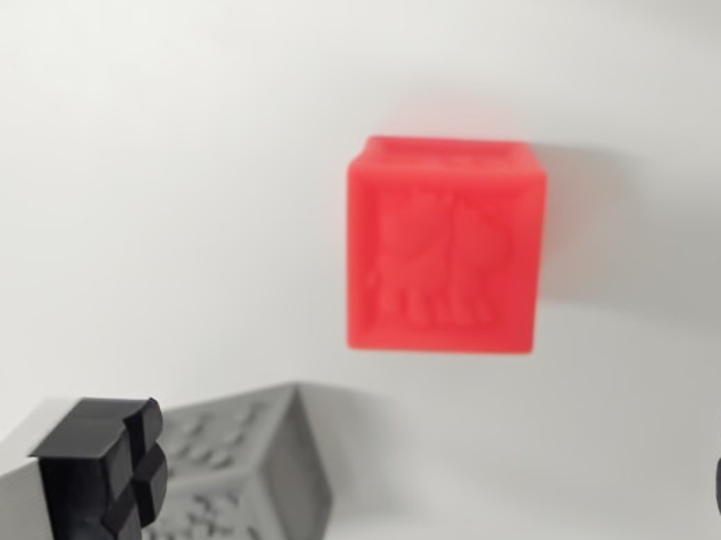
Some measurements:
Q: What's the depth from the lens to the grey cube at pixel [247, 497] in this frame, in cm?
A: Its depth is about 21.6 cm.
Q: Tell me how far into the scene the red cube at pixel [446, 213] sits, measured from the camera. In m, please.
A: Looks like 0.190 m.
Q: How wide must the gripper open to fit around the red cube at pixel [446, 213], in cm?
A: It's about 5.2 cm across.
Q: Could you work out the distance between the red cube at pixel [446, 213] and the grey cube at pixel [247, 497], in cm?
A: I'd say 10.8 cm.
